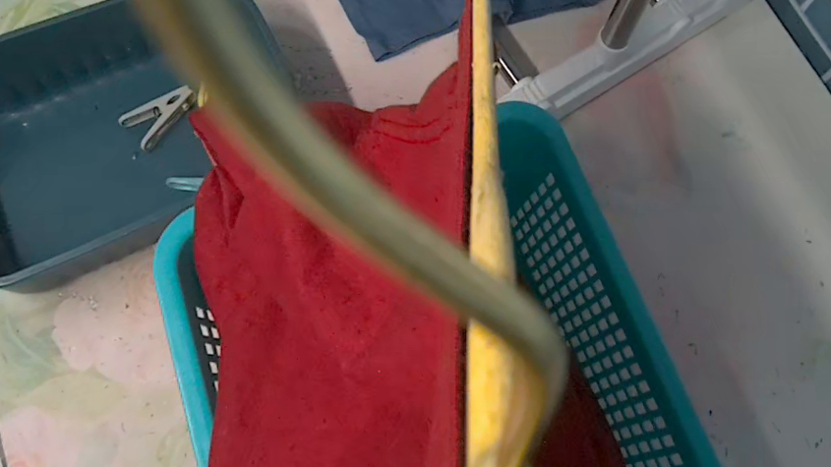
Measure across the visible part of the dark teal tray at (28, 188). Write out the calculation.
Real size ≈ 17.1 cm
Edge pixels: (3, 36), (82, 272)
Size in pixels = √((82 - 3)² + (272 - 36)²) = 249 px
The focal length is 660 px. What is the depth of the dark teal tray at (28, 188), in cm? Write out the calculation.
Distance from the camera = focal length × real size / size in pixels = 660 × 17.1 / 249 = 45.3 cm
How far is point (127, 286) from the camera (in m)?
0.472
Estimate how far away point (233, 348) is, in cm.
34.2
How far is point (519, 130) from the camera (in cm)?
44.9
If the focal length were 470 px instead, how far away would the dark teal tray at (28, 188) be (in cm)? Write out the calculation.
Distance from the camera = focal length × real size / size in pixels = 470 × 17.1 / 249 = 32.3 cm
